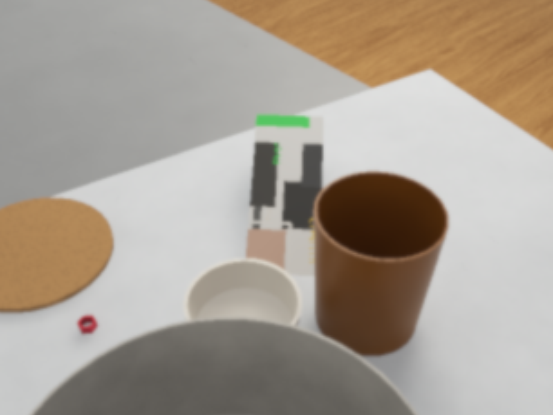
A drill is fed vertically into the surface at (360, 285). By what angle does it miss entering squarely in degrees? 87 degrees
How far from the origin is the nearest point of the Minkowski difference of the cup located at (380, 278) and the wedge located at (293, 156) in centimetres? 0.9 centimeters
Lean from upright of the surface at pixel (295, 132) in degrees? 70 degrees
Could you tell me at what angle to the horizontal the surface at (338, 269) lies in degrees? 87 degrees
